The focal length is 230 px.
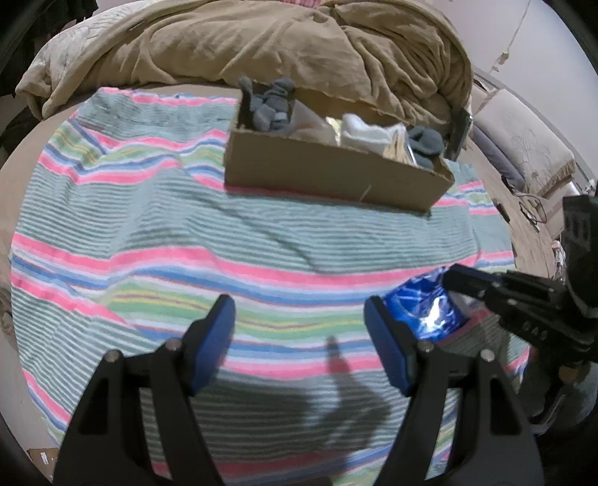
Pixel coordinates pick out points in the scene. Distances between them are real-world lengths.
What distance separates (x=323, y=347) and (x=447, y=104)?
768 mm

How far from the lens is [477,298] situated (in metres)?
0.133

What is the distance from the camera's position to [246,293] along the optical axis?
15.8 cm

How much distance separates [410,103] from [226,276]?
0.605 meters

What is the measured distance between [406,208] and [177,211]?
24.9 centimetres

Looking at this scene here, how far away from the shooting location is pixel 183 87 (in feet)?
1.166

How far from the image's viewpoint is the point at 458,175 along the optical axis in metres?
0.413

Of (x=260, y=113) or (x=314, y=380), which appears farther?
(x=260, y=113)

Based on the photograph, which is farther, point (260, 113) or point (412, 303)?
point (260, 113)

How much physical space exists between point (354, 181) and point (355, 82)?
35.6 centimetres

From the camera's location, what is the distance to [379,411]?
0.111 m

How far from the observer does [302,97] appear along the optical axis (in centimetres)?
24.4

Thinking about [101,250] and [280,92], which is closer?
[101,250]

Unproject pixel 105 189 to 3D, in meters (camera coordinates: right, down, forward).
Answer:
(-0.198, -0.054, 0.171)

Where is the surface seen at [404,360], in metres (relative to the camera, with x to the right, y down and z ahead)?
(0.039, 0.044, 0.070)

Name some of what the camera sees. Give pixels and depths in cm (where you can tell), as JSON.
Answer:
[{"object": "pillow", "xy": [523, 142]}, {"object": "long cardboard box", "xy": [329, 176], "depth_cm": 20.7}, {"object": "white sock", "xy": [368, 133], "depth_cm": 17.7}, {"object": "striped towel", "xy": [187, 239], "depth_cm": 15.3}, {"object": "rumpled tan blanket", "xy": [262, 41]}]

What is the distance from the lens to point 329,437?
0.324 feet

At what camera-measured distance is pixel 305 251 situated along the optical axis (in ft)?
0.635
